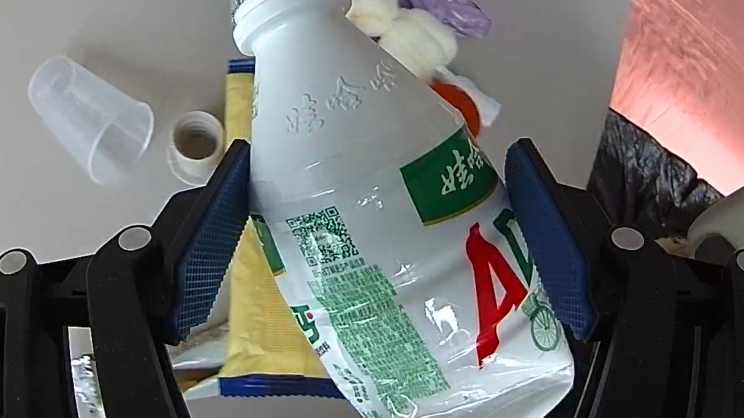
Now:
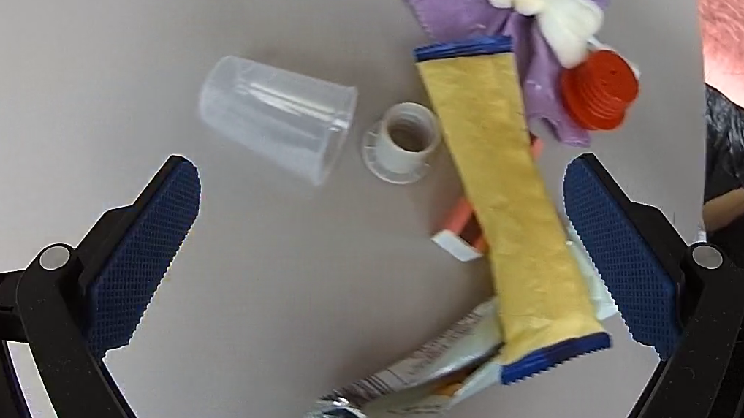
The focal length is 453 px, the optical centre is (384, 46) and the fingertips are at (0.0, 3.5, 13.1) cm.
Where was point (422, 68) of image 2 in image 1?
[229, 80]
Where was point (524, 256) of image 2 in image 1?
[251, 283]
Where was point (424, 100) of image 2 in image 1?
[220, 112]
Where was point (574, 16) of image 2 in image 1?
[414, 44]
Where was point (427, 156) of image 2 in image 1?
[209, 164]
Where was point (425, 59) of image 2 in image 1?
[233, 72]
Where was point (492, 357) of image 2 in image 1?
[221, 368]
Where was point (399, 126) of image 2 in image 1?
[187, 133]
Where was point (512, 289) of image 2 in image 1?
[235, 310]
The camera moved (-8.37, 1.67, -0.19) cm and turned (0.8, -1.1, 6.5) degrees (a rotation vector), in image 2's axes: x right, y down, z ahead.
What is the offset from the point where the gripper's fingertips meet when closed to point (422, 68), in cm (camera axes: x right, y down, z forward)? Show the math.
Same point in image 1: (229, 80)
Lens distortion: small
With the camera's turn undone = (229, 80) rotated by (-0.8, 1.1, -6.5) degrees = (244, 103)
Disparity in x = 244 - 422 = -178 px
Pixels from centre = 244 - 384 = -140 px
Depth = (focal length × move right - pixels from centre × move ahead) / disparity = (453 × (-8.37) - (-140) × (-0.19)) / (-178) = (-3791.61 - 26.6) / (-178) = -3818.21 / (-178) = 21.5 cm
Right of the camera = (x - centre x) × depth / focal length = (422 - 384) × 21.5 / 453 = 1.8 cm
Down from the camera = (y - centre y) × depth / focal length = (68 - 46) × 21.5 / 453 = 1.0 cm
Offset = (right, down, depth) - fingertips = (1.8, 1.0, 21.5) - (0.0, 3.5, 13.1) = (1.8, -2.5, 8.4) cm
Would closing now pinch that exact spot? no
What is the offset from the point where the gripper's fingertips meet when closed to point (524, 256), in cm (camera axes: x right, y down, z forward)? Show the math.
Same point in image 1: (251, 283)
Lens distortion: too large to triangulate
Depth by eye ≈ 14.0 cm
Right of the camera ≈ 4.9 cm
Down from the camera ≈ 7.3 cm
Offset = (right, down, depth) - fingertips = (4.9, 7.3, 14.0) - (0.0, 3.5, 13.1) = (4.9, 3.8, 0.9) cm
Would closing now pinch that exact spot? no
